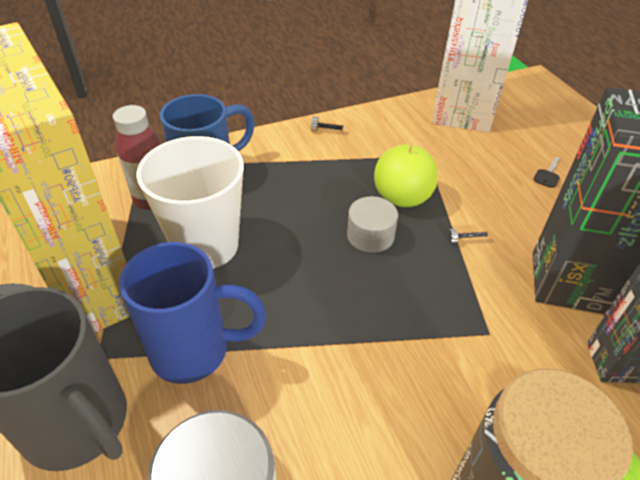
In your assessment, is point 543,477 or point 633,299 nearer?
point 543,477

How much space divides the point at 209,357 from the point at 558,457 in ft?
0.872

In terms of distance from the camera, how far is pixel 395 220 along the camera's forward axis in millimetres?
535

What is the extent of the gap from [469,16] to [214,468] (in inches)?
20.37

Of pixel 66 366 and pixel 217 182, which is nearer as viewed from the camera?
pixel 66 366

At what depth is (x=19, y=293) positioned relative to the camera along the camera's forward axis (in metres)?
0.371

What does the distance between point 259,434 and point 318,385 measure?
0.260 ft

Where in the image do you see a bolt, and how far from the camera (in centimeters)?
(318, 124), 68.3 centimeters

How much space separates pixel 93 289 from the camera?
0.447m

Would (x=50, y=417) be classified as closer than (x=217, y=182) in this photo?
Yes

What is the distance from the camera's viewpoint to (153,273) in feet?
1.419

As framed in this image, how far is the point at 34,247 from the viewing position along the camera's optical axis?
1.283 feet

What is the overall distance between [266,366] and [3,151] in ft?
0.828

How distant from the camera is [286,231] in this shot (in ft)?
1.865

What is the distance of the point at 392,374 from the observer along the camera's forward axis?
0.458 m

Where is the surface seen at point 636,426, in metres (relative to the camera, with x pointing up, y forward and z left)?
(-0.146, 0.431, -0.249)

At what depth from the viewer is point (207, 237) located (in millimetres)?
491

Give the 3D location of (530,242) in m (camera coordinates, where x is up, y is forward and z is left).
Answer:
(-0.003, 0.566, -0.217)
